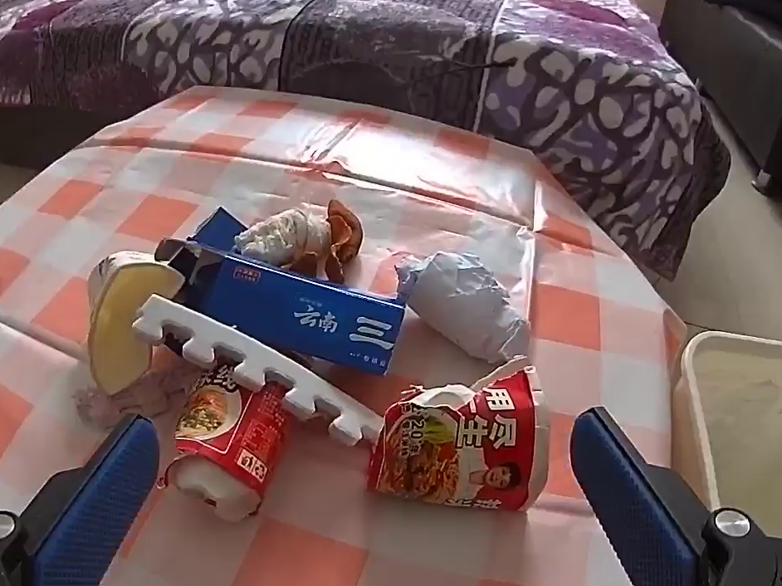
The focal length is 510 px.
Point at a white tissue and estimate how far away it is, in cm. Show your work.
Location: (451, 290)
Edges: (418, 260), (525, 354)
Apparent span = sqrt((525 - 418)**2 + (354 - 260)**2) = 142 px
True span ~ 8.8 cm
Depth = focal length * true span / apparent span = 510 * 8.8 / 142 = 31.6 cm
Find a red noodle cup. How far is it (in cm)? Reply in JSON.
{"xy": [474, 444], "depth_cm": 22.5}
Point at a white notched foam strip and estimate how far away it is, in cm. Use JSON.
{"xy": [211, 343], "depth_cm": 24.0}
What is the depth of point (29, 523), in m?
0.07
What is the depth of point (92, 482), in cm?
7.8
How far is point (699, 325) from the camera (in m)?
0.69
